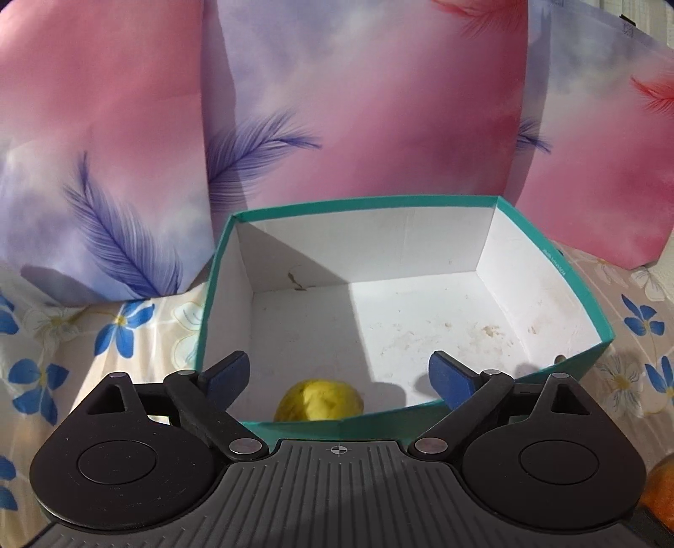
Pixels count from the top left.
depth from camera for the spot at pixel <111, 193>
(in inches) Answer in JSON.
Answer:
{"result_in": 10.9}
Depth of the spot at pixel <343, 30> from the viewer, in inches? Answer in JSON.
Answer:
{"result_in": 9.4}
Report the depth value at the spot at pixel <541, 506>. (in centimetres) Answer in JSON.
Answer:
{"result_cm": 3.6}
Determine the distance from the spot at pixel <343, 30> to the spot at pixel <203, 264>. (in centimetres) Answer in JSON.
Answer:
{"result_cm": 30.0}
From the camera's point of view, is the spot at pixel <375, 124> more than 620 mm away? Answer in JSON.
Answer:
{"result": false}
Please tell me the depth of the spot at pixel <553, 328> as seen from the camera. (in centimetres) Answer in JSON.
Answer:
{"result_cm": 24.1}
